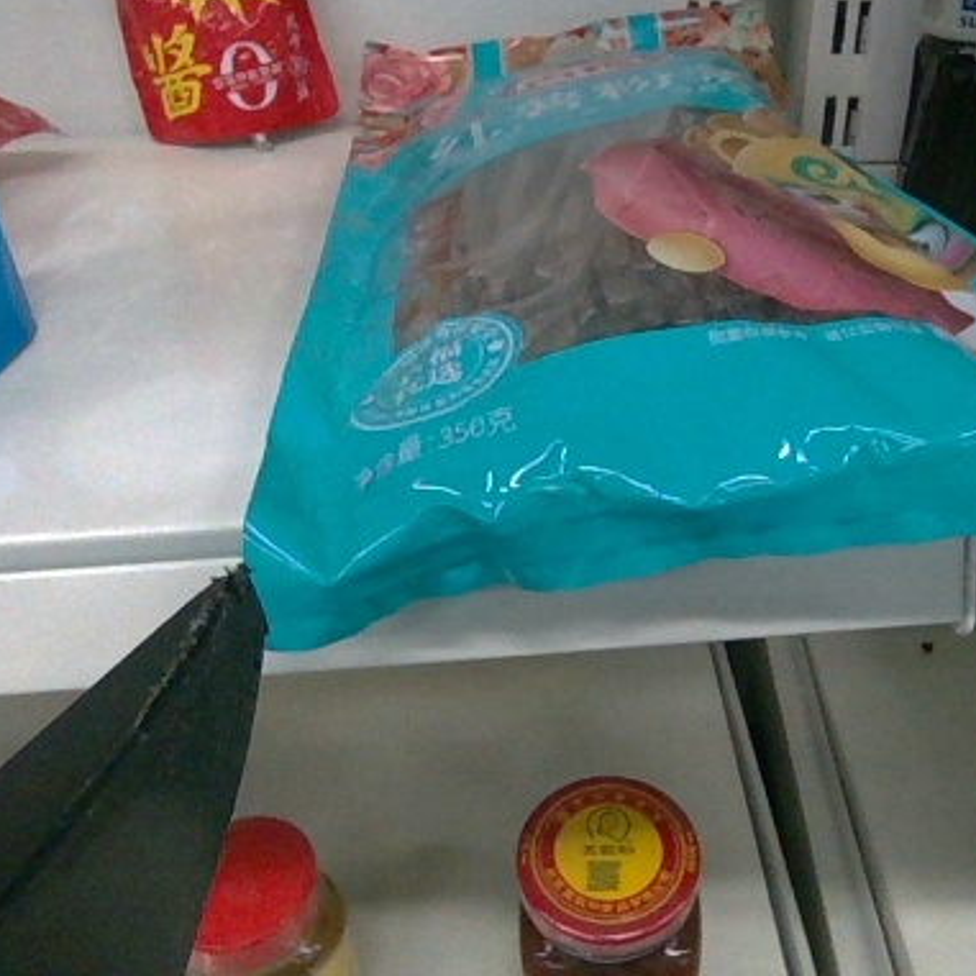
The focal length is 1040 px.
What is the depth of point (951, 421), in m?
0.208
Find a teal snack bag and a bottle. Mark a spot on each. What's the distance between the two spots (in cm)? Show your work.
Teal snack bag: at (623, 336), depth ≈ 23.2 cm
Bottle: at (605, 849), depth ≈ 39.3 cm
Offset in the image plane ≈ 18.7 cm
Depth offset = 39.3 - 23.2 = 16.1 cm
Total distance = √(offset in the image plane² + depth offset²) = √(18.7² + 16.1²) = 24.7 cm
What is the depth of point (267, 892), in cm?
37.6
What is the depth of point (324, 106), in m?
0.498
